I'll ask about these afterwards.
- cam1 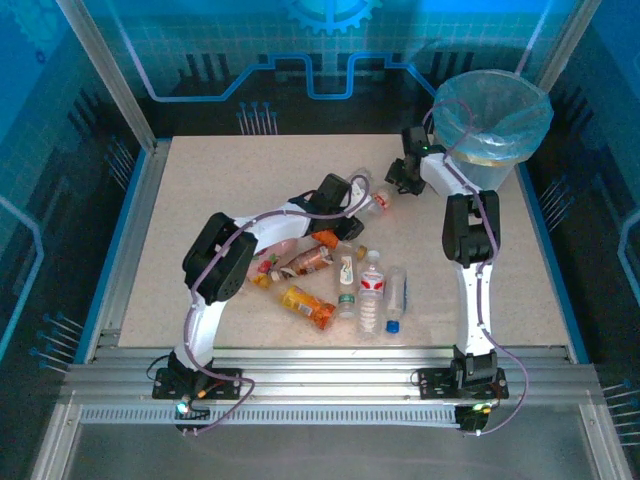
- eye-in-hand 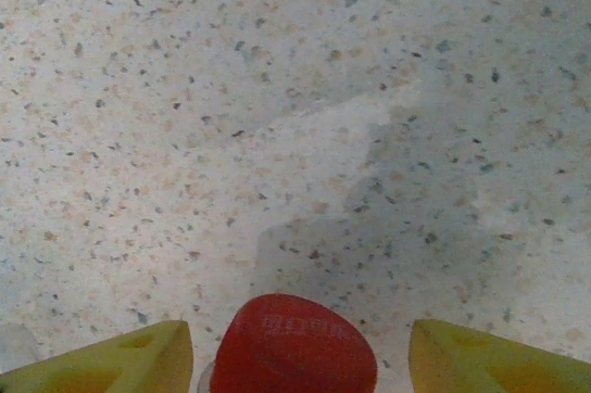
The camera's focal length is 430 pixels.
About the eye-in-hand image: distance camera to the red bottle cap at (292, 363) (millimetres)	89
